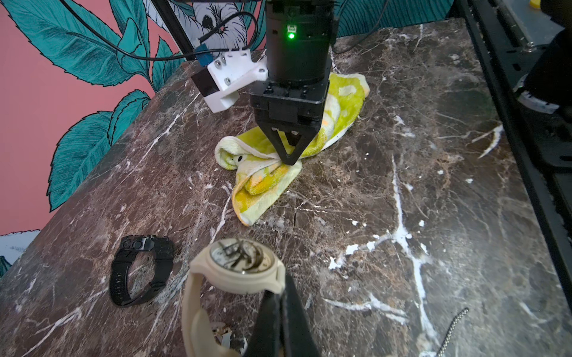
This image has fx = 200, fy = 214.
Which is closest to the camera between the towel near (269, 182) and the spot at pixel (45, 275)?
The towel near (269, 182)
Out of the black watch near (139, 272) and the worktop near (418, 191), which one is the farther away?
The black watch
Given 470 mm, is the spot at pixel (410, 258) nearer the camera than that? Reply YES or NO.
YES
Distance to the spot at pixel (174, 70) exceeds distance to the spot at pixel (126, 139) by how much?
183 mm
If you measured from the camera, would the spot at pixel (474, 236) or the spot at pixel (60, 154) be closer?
The spot at pixel (474, 236)
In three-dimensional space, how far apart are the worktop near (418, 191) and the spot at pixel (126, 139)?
586 mm
